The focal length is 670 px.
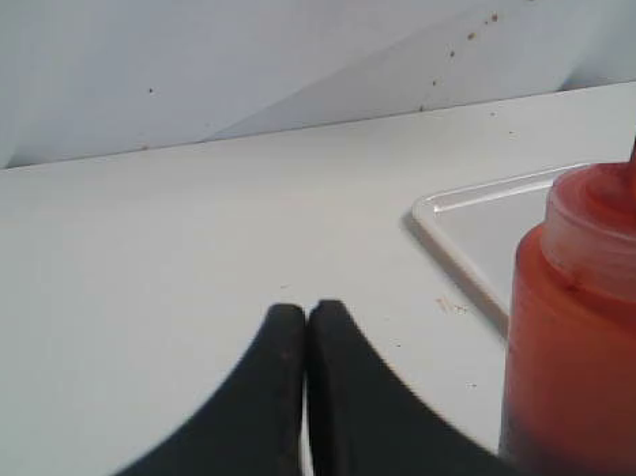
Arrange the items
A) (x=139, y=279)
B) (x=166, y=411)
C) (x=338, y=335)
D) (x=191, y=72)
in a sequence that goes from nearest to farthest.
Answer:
(x=338, y=335) → (x=166, y=411) → (x=139, y=279) → (x=191, y=72)

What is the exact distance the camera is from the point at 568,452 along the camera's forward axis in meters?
0.23

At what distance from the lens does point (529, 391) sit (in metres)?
0.24

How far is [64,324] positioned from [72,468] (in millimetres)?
124

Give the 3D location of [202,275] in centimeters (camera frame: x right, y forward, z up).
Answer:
(-8.4, 48.7, -2.7)

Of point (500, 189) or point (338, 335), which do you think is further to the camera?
point (500, 189)

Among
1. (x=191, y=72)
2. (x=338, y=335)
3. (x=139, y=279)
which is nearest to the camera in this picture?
(x=338, y=335)

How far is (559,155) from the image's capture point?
0.62 metres

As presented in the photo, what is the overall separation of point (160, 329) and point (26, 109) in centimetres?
32.3

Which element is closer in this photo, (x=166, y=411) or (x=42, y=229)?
(x=166, y=411)

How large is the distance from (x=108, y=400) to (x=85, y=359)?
0.04 meters

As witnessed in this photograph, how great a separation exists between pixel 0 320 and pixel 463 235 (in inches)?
13.11

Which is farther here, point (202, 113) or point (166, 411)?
point (202, 113)

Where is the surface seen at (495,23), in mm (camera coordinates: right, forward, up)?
(183, 690, 222)

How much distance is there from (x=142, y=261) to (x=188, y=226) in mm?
56

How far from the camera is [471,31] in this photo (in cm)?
68.9

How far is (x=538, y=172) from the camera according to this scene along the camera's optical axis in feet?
1.87

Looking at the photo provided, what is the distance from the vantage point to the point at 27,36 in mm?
594

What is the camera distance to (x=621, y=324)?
202 mm

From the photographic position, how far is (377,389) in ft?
0.29

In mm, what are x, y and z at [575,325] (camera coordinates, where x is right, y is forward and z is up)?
(78, 210, -27)

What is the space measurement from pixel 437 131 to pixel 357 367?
61.2 centimetres

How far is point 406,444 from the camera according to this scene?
0.244 feet
